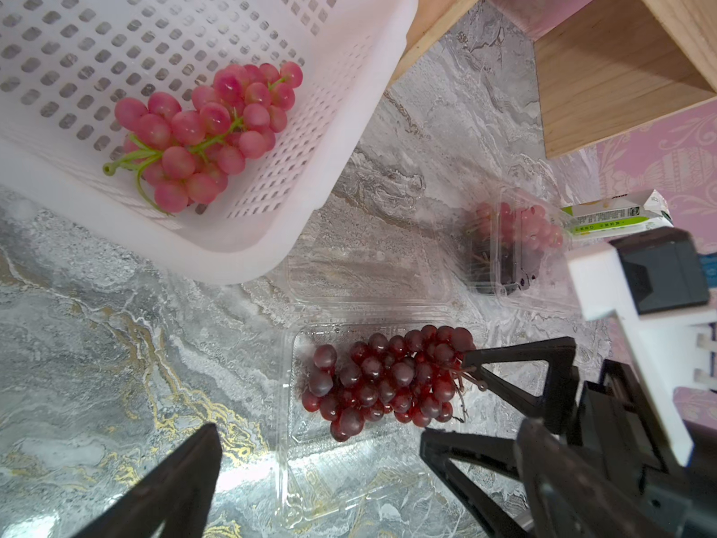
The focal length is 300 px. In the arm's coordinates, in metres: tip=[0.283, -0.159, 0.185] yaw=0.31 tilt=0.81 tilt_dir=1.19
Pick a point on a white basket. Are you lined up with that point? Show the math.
White basket: at (43, 62)
Spot straight below the gripper: (247, 357)
Error right in the picture ≈ -0.128 m
Error up in the picture ≈ 0.175 m
Picture right, in the arm's axes = (cos(yaw), sin(yaw)) = (cos(0.31), sin(0.31)) = (0.952, 0.305)
Picture up, in the arm's axes = (-sin(yaw), cos(yaw)) = (-0.305, 0.952)
Move = error right × picture right + error up × picture up = -0.128 × (0.952, 0.305) + 0.175 × (-0.305, 0.952) = (-0.175, 0.128) m
Target = tip + move = (0.283, -0.159) + (-0.175, 0.128) = (0.108, -0.031) m
Length of the move = √((-0.175)² + 0.128²) = 0.217 m
Lined up (within 0.02 m)? 0.217 ≥ 0.02, so no
